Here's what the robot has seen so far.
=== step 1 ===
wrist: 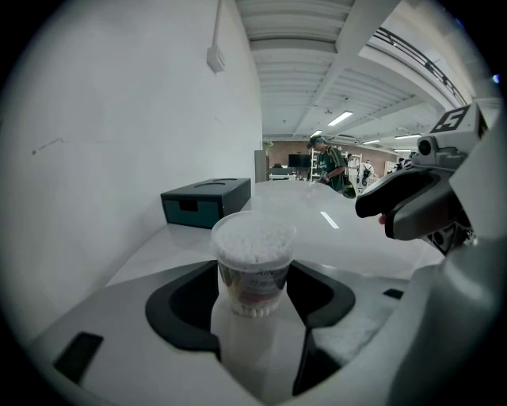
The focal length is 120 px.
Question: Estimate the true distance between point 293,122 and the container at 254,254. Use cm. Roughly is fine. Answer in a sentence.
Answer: A straight line from point 293,122 to the container at 254,254 would be 442 centimetres long.

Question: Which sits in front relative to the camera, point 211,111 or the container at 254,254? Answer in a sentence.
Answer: Comparing point 211,111 and the container at 254,254, the smaller distance from the camera belongs to the container at 254,254.

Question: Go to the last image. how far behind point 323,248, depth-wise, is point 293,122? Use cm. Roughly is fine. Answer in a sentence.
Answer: Subtracting the depth of point 323,248 from that of point 293,122 gives 318 centimetres.

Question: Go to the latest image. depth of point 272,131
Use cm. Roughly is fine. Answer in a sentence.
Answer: Relative to the camera, point 272,131 sits at a depth of 366 centimetres.

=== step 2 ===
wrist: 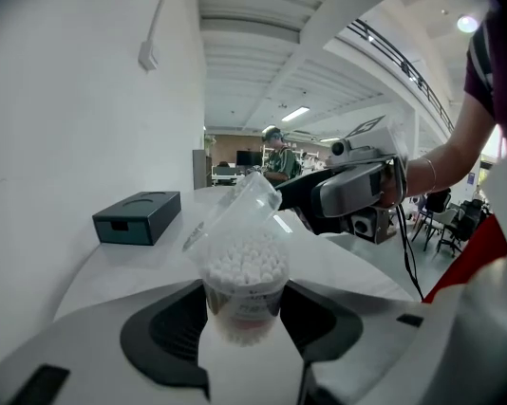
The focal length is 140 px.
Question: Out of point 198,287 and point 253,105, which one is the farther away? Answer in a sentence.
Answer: Comparing how far point 198,287 and point 253,105 are from the camera, the farther is point 253,105.

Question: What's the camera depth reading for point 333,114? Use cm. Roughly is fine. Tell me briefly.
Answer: The depth at point 333,114 is 318 centimetres.

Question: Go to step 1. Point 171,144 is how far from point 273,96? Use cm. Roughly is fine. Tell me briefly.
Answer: distance from point 273,96 to point 171,144 is roughly 315 centimetres

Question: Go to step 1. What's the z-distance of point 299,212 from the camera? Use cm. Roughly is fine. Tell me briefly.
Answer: The distance between the lens and point 299,212 is 29 centimetres.

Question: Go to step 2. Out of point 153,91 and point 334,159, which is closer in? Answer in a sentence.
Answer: Point 153,91 and point 334,159 differ in depth, and the closer of them is point 334,159.

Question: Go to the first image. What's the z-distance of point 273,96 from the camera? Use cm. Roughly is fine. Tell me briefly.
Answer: Point 273,96 is at a depth of 222 centimetres.

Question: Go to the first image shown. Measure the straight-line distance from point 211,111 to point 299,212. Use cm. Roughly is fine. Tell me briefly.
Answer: Going straight from point 211,111 to point 299,212 covers 48 centimetres.

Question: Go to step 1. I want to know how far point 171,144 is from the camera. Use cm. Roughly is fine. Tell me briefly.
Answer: The distance from the camera to point 171,144 is 24 centimetres.

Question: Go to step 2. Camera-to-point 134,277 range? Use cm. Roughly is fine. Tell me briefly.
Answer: The distance between the lens and point 134,277 is 17 centimetres.

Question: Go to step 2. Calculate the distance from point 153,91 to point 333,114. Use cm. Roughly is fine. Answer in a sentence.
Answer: Taking depth into account, point 153,91 and point 333,114 are 411 centimetres apart.

